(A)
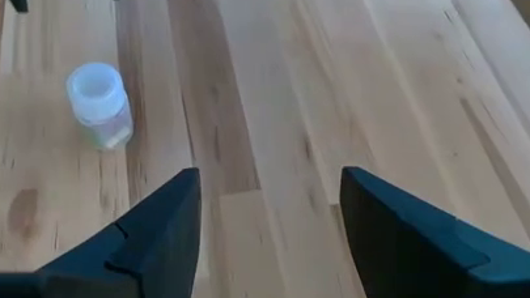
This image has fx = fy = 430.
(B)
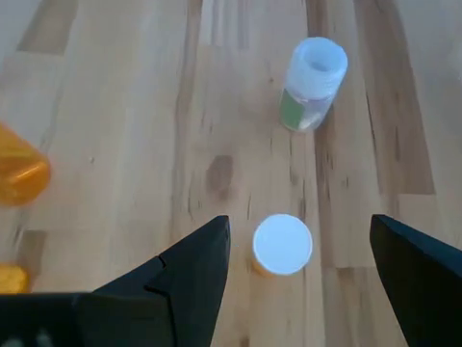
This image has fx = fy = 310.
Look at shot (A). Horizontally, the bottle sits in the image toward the left.
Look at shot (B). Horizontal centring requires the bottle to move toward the left.
